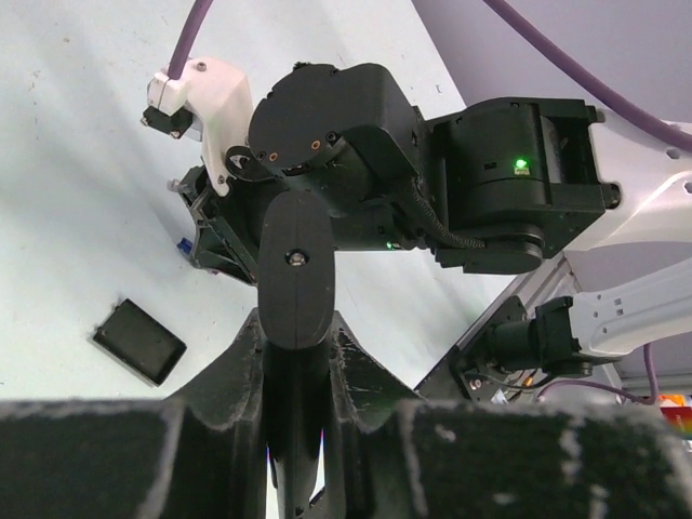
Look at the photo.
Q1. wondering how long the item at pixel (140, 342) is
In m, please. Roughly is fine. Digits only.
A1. 0.06

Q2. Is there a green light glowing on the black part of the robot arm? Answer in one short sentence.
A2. Yes, a green light is glowing on it.

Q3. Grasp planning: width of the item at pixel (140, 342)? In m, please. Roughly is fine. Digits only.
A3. 0.04

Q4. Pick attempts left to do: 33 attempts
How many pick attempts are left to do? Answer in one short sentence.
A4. There are 33 attempts left to do.

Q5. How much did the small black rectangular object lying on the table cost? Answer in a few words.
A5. Can't tell from the photo.

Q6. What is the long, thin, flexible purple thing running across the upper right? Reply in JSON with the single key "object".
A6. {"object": "cable"}

